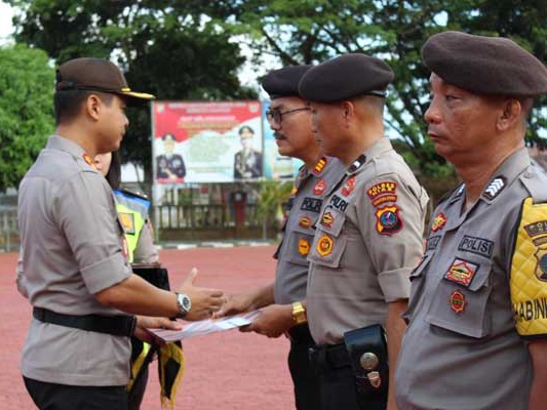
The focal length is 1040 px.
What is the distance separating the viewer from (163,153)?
25.0 metres

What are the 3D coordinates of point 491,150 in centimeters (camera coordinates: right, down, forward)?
(52, -13, 249)

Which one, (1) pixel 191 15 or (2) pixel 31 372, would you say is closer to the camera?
(2) pixel 31 372

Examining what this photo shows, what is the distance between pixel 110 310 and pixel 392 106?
25448 millimetres

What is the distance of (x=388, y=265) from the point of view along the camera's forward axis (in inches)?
127

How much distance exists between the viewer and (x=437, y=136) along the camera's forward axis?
8.29ft

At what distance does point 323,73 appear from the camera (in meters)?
3.54

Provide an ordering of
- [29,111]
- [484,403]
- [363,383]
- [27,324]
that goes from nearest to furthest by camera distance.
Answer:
1. [484,403]
2. [363,383]
3. [27,324]
4. [29,111]

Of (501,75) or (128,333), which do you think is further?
(128,333)

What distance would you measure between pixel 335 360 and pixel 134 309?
0.69 m

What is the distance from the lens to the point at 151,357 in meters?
3.88

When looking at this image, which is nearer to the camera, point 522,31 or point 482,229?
point 482,229

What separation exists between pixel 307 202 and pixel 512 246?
5.72ft

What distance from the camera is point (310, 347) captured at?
3.81m

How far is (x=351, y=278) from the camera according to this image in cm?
336

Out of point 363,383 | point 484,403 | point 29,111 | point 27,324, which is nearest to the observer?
point 484,403

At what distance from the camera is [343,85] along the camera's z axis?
138 inches

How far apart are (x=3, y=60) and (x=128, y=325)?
2252cm

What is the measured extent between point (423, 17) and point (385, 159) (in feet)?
84.6

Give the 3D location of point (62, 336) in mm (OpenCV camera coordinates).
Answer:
(-674, 420, 3315)

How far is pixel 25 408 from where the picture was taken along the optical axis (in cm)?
695

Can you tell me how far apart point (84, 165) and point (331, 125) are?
2.78 feet

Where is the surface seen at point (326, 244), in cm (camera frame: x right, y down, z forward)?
(17, 13, 335)
